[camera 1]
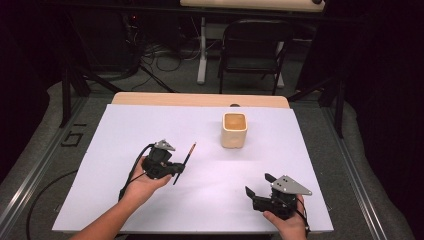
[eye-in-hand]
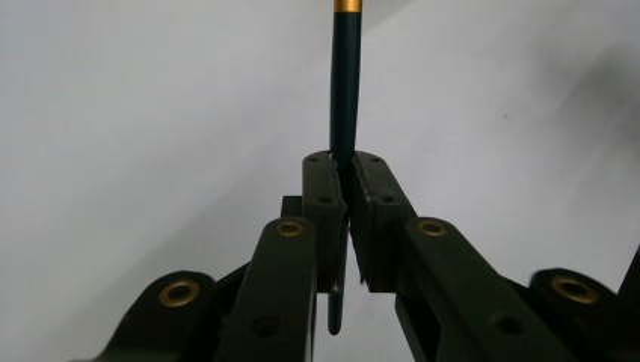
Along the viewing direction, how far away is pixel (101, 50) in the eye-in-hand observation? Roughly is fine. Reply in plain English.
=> That's 18 centimeters.
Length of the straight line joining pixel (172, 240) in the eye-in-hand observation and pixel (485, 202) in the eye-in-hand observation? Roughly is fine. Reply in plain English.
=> Roughly 18 centimeters in a straight line.
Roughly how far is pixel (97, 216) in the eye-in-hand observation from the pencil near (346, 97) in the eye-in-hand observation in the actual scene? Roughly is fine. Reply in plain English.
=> roughly 14 centimeters
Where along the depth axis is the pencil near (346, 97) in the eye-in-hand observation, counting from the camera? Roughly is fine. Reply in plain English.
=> Estimated at 8 centimeters.
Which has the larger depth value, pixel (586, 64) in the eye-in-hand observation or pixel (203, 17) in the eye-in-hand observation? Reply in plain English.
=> I think pixel (586, 64) in the eye-in-hand observation.
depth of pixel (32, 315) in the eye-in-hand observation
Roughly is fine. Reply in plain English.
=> Looks like 14 centimeters.
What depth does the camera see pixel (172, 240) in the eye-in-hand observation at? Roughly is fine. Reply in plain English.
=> About 16 centimeters.
